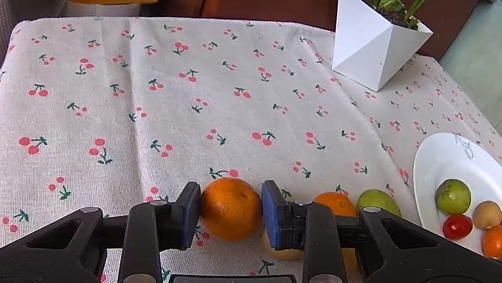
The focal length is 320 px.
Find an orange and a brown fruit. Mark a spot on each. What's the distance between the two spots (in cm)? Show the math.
Orange: at (229, 203), depth ≈ 14.5 cm
Brown fruit: at (486, 215), depth ≈ 20.0 cm
Gap in the image plane ≈ 22.4 cm
Depth gap = 20.0 - 14.5 = 5.5 cm
Total distance = √(gap in the image plane² + depth gap²) = √(22.4² + 5.5²) = 23.1 cm
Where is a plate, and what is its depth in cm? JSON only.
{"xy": [444, 157], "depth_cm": 25.8}
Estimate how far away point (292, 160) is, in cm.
21.6
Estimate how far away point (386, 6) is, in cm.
28.3
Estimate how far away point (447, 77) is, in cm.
43.2
